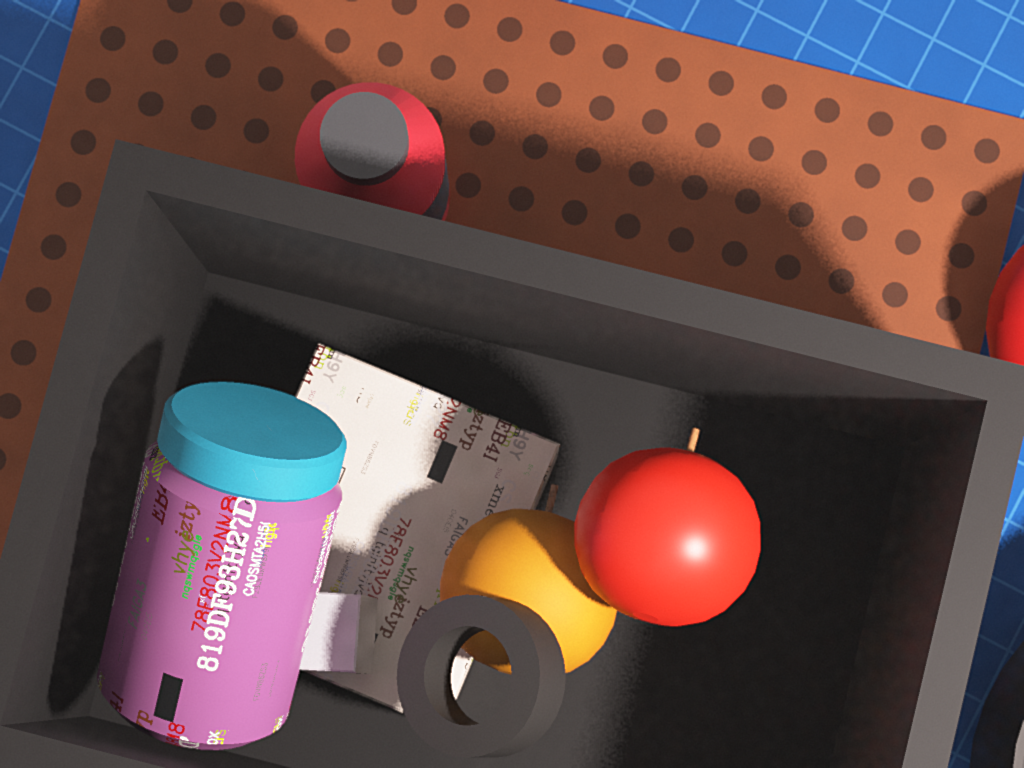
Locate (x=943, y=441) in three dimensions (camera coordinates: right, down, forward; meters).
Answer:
(0.147, 0.020, 0.868)

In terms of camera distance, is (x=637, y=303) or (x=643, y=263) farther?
(x=643, y=263)

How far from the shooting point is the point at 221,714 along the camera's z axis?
2.687 feet

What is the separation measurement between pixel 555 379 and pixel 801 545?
0.367ft

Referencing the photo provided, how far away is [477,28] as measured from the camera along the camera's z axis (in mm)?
984

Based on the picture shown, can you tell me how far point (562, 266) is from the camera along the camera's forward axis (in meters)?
0.801

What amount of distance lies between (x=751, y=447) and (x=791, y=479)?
0.019 metres

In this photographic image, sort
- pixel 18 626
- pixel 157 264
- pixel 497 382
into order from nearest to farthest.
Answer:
pixel 18 626 → pixel 157 264 → pixel 497 382

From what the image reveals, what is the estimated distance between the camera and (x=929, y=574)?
0.826m

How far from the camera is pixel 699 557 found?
0.806 meters

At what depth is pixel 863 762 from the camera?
86.7cm

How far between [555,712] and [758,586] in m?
0.157

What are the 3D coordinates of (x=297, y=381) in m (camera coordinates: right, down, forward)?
(-0.081, -0.001, 0.965)

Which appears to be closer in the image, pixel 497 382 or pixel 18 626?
pixel 18 626

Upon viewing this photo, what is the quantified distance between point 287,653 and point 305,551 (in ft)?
0.128

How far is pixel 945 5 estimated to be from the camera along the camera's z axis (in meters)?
0.987

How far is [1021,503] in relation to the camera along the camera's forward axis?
38.00 inches
